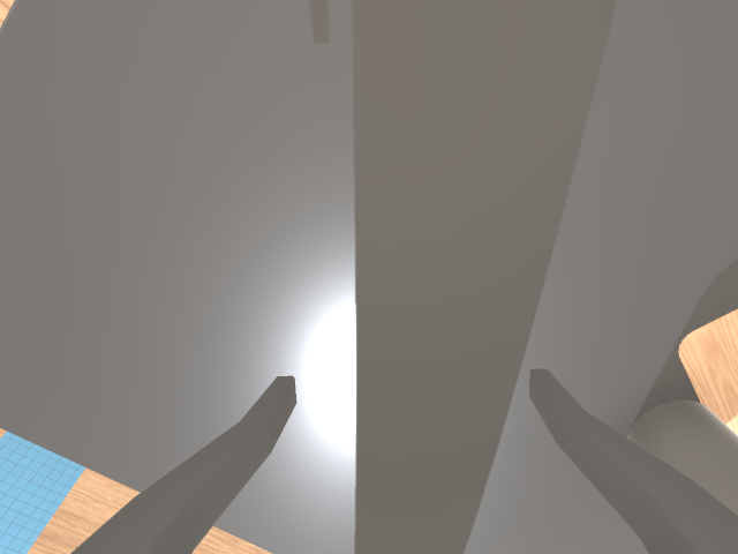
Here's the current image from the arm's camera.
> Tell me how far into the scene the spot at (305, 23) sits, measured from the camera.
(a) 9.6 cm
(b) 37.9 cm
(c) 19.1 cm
c
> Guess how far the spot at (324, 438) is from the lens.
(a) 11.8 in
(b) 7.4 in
a
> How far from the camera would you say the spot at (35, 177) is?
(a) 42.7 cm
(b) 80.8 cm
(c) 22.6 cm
c
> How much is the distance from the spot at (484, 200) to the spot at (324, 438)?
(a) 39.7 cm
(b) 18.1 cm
b
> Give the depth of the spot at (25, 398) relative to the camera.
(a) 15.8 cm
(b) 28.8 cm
b
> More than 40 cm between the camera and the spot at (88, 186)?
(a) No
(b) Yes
a
